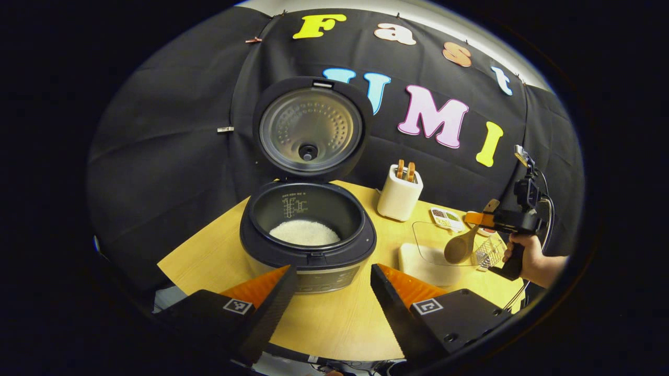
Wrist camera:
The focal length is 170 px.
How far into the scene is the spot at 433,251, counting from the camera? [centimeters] 37.8
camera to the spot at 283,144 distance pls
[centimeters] 32.1
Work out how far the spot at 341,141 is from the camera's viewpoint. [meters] 0.337
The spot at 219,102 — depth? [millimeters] 590
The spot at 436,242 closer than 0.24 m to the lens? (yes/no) no
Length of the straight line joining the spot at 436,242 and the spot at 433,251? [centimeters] 9.8
